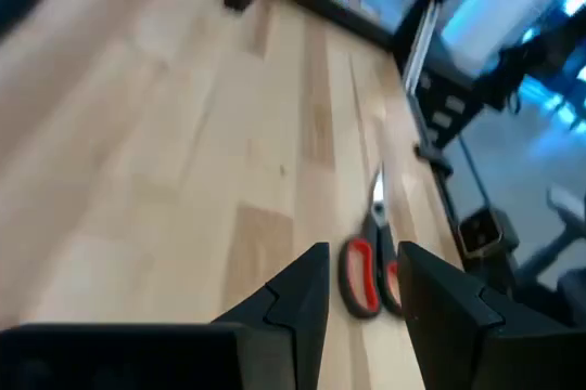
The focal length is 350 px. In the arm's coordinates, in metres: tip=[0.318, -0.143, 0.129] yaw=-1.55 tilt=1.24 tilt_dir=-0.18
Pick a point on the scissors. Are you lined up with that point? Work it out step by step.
Scissors: at (364, 278)
Going straight down, the gripper lands: below the picture
Error right in the picture ≈ 0.084 m
Error up in the picture ≈ 0.095 m
Picture right, in the arm's axes = (cos(yaw), sin(yaw)) = (cos(-1.55), sin(-1.55)) = (0.021, -1.000)
Picture up, in the arm's axes = (-sin(yaw), cos(yaw)) = (1.000, 0.021)
Move = error right · picture right + error up · picture up = 0.084 · (0.021, -1.000) + 0.095 · (1.000, 0.021) = (0.097, -0.082) m
New position = tip + move = (0.318, -0.143) + (0.097, -0.082) = (0.415, -0.225) m
Length of the move = √(0.097² + (-0.082)²) = 0.127 m
Lined up (within 0.02 m)? 0.127 ≥ 0.02, so no
